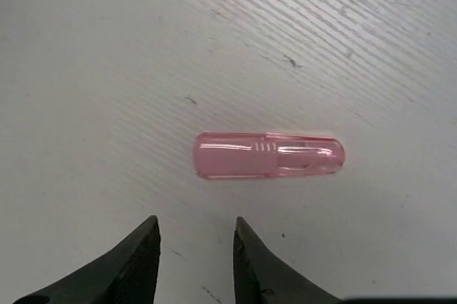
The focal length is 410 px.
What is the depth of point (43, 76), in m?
0.261
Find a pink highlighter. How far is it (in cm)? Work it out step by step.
Position in the image: (224, 155)
Endpoints: (193, 156), (344, 156)
Apparent size = 344 - 193 = 151 px
Real size ≈ 8.6 cm
Depth = focal length * real size / apparent size = 410 * 8.6 / 151 = 23.4 cm
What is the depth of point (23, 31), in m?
0.257
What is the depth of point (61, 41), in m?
0.254
